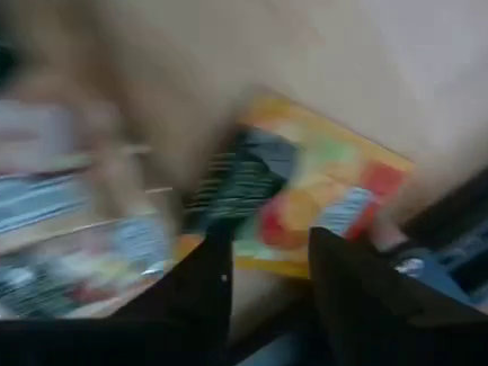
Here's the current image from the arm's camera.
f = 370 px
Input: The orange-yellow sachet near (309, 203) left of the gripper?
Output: no
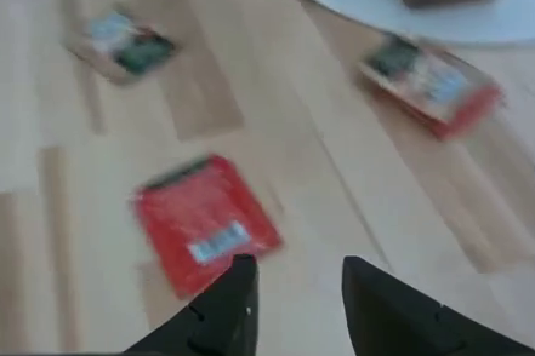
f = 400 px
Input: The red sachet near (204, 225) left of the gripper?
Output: yes
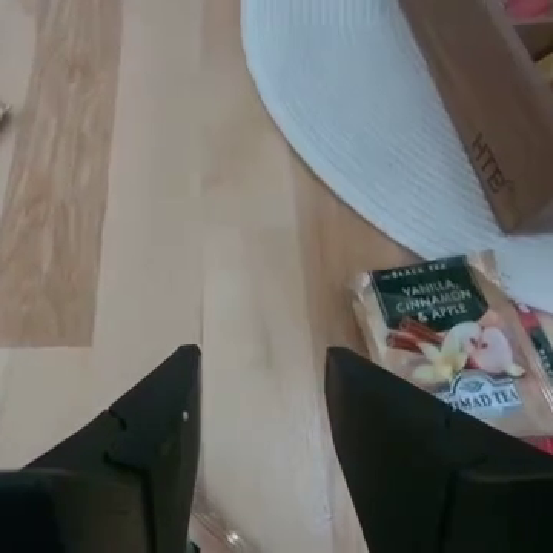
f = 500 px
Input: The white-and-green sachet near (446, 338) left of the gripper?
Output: no
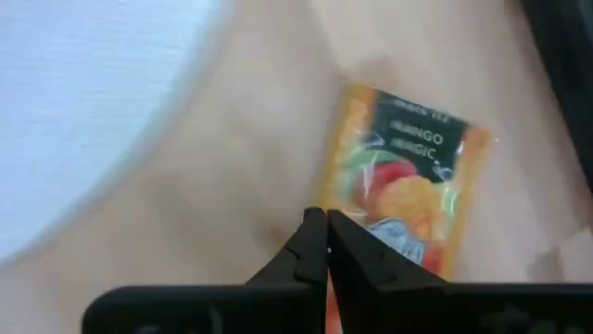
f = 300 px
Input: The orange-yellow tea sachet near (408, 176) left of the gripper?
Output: no
